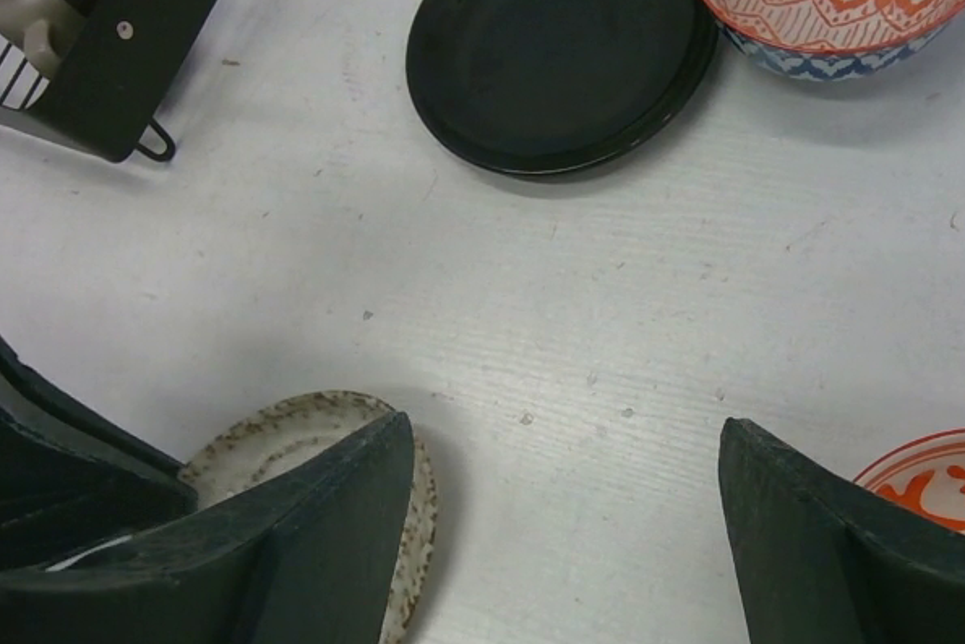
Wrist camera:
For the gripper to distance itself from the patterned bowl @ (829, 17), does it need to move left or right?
Left
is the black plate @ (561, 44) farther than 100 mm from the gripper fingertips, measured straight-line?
Yes
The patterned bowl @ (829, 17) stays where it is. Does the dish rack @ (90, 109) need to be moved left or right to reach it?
Right
